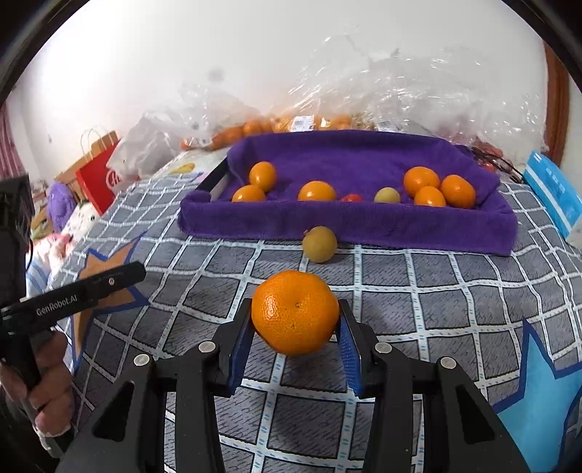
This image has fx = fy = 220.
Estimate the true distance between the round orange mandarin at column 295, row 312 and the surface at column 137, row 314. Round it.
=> Looks like 15 centimeters.
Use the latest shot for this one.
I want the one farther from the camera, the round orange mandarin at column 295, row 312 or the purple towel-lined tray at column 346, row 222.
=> That would be the purple towel-lined tray.
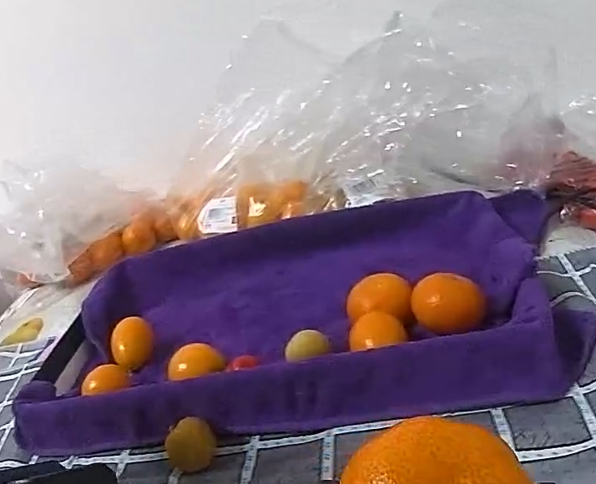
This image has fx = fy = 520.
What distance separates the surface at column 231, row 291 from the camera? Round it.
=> Roughly 42 centimeters from the viewpoint.
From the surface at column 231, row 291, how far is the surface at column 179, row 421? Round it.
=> 17 centimeters or so.
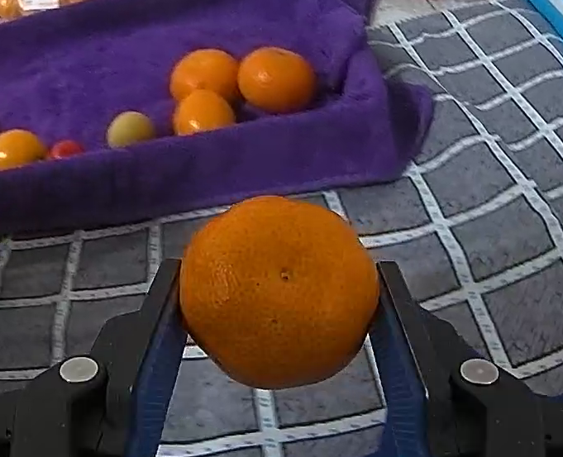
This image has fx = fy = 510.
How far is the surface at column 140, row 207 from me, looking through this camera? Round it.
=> Roughly 24 centimeters from the viewpoint.
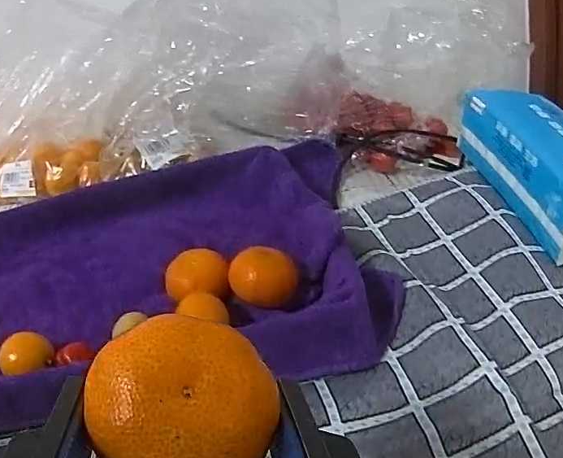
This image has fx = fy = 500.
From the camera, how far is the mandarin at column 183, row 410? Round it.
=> Its depth is about 9 centimeters.
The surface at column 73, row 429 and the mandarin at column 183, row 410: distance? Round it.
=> I get 2 centimeters.
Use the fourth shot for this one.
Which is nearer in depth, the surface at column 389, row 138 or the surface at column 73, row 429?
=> The surface at column 73, row 429, by the look of it.
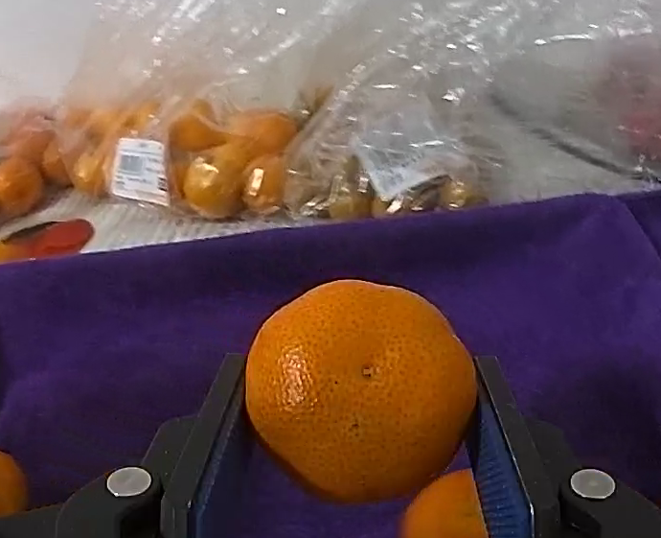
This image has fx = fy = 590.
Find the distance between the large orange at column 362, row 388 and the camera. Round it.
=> Maybe 10 centimeters.
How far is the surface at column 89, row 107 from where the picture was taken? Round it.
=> Depth: 37 centimeters.
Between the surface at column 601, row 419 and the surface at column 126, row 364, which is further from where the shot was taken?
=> The surface at column 126, row 364 is the more distant one.
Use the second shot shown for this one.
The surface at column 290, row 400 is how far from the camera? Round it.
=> It's about 25 centimeters away.
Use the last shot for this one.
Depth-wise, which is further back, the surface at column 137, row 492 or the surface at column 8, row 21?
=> I'd go with the surface at column 8, row 21.
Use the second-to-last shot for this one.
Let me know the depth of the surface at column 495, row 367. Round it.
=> It's about 23 centimeters away.
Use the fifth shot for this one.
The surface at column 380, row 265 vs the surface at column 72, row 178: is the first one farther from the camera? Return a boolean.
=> False
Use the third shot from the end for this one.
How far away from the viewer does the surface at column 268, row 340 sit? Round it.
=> Approximately 10 centimeters.
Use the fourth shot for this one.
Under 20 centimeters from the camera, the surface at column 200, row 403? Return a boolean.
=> True
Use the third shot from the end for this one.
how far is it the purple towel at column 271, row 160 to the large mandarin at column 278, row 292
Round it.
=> Looks like 14 centimeters.
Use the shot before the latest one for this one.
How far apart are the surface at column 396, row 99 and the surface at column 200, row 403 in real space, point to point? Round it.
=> Roughly 44 centimeters in a straight line.
